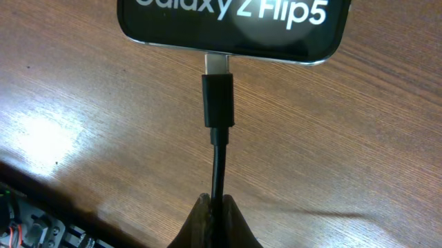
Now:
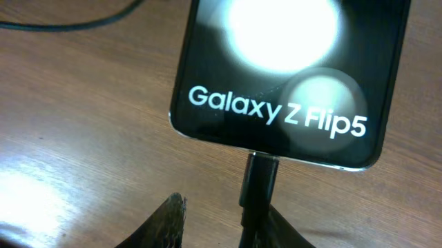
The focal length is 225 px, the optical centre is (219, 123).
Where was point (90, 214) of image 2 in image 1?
[79, 145]
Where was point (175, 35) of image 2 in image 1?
out of view
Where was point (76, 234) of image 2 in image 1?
[67, 163]
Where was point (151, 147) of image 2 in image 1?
[136, 80]
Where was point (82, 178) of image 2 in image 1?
[70, 109]
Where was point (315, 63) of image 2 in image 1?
out of view
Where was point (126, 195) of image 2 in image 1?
[112, 128]
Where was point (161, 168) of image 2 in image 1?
[146, 102]
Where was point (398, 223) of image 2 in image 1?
[402, 175]
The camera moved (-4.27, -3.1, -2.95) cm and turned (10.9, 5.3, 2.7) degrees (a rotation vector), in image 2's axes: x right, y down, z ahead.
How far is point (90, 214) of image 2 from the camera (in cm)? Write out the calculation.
Match in image 1: (79, 145)
Lens distortion: small
Without the rotation = (79, 145) rotated by (-10.9, -5.3, -2.7) degrees = (44, 201)
Disparity in x = 44 - 90 = -46 px
Pixels from centre = 44 - 219 = -175 px
Depth = (focal length * move right - pixels from centre * move ahead) / disparity = (225 * (-4.27) - (-175) * (-2.95)) / (-46) = (-960.75 - 516.25) / (-46) = -1477 / (-46) = 32.1 cm
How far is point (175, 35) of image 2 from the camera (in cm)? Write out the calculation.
Match in image 1: out of view, so can't triangulate
Estimated depth ~ 36.2 cm
